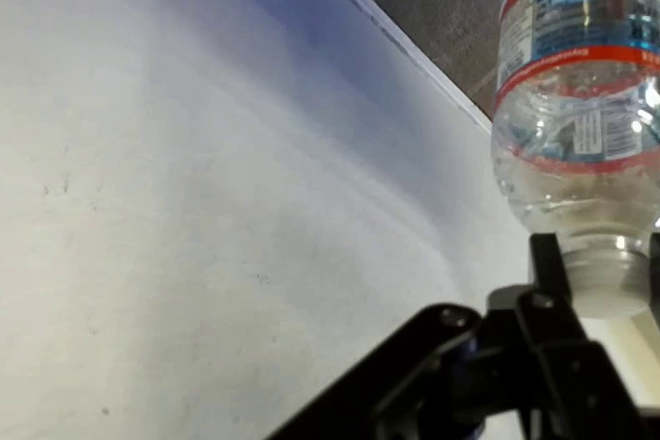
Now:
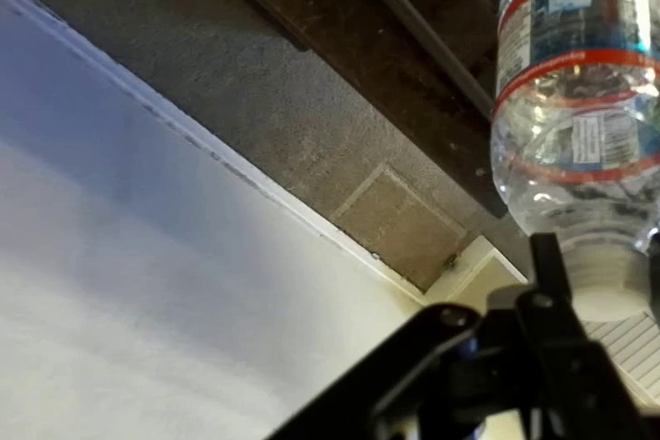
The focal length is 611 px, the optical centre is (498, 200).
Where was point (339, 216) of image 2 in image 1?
[477, 91]
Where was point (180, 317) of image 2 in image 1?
[363, 148]
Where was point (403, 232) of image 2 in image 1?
hidden
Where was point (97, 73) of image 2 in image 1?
out of view
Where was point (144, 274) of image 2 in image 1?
[335, 108]
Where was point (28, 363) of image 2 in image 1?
[273, 154]
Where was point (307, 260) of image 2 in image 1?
[450, 126]
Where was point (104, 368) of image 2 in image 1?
[320, 171]
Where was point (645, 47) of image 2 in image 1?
moved
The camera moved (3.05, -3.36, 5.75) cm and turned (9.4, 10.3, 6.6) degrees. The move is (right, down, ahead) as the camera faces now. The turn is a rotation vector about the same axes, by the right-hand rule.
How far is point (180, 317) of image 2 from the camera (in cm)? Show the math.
Match in image 1: (363, 148)
Lens distortion: small
Without the rotation = (363, 148) rotated by (-9.4, -10.3, -6.6) degrees = (242, 272)
Shift in x = 242 - 180 = 62 px
Pixels from centre = 242 - 498 = -256 px
Depth = (focal length * move right - pixels from centre * move ahead) / shift = (611 * 3.05 - (-256) * 5.75) / 62 = (1863.55 - (-1472)) / 62 = 3335.55 / 62 = 53.8 cm
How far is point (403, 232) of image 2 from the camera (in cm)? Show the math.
Match in image 1: hidden, so can't triangulate
Depth by eye ≈ 148.5 cm
